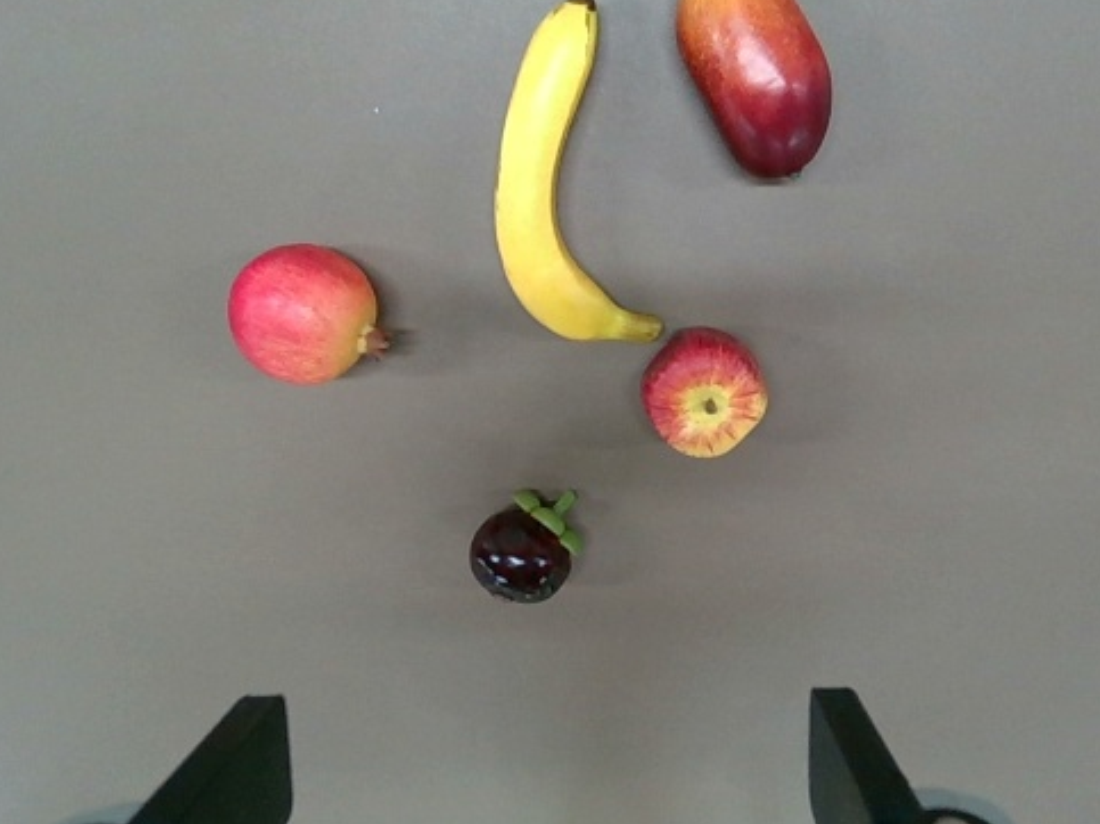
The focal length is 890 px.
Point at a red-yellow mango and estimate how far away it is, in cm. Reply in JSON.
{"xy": [752, 55], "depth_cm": 42.6}
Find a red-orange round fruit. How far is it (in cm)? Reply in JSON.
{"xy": [304, 312], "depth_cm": 46.1}
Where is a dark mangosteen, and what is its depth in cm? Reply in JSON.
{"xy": [524, 551], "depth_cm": 52.0}
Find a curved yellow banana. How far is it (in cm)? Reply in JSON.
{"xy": [543, 190], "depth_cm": 46.8}
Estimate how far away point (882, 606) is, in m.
0.57
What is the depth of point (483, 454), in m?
0.55
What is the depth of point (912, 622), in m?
0.58
